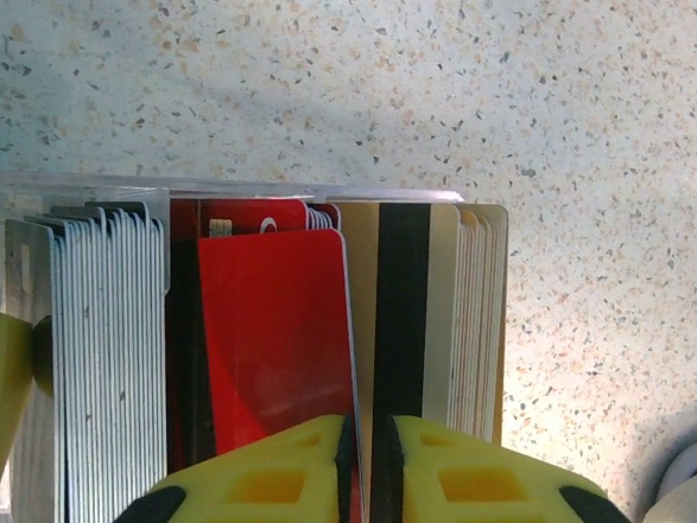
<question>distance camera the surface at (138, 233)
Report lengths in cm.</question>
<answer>Around 9.4 cm.</answer>
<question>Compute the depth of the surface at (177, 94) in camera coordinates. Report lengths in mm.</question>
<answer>Around 145 mm.</answer>
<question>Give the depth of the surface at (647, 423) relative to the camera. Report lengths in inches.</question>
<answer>Around 9.2 in.</answer>
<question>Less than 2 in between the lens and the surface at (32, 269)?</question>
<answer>No.</answer>
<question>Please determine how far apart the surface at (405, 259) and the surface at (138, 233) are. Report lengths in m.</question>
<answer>Around 0.055 m.</answer>
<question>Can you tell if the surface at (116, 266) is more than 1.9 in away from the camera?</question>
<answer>Yes.</answer>
